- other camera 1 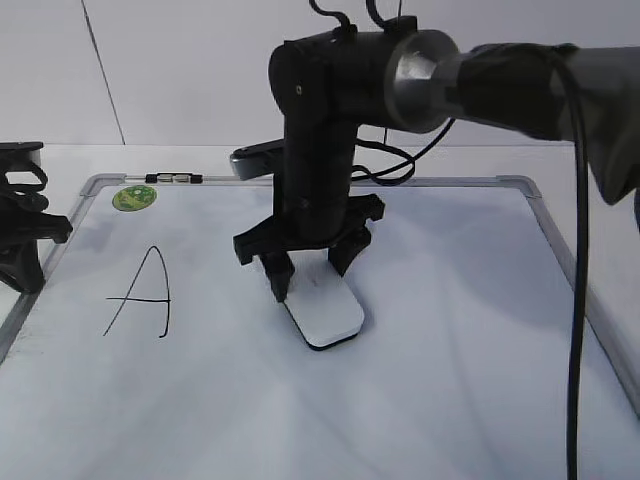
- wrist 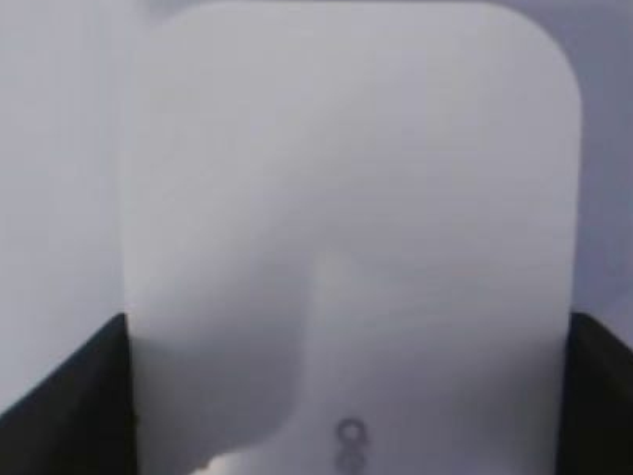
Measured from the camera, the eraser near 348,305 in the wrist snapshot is 109 millimeters away.
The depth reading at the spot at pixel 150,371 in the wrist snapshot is 109 millimeters.
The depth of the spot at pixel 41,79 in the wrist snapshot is 135 millimeters.
